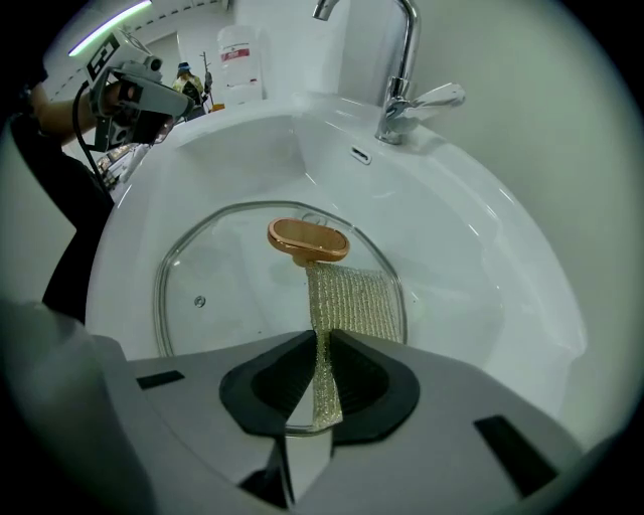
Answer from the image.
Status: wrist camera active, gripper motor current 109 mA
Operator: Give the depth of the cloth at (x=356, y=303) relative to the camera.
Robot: ~0.127 m.
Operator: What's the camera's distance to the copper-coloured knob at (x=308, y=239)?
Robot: ~0.136 m.
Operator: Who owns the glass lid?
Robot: Can't tell from the photo.
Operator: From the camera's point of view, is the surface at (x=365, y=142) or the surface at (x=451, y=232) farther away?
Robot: The surface at (x=365, y=142).
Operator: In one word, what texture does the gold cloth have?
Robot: Ribbed
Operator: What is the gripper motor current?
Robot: The gripper motor current is 109 mA.
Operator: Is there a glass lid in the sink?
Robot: Yes, there is.
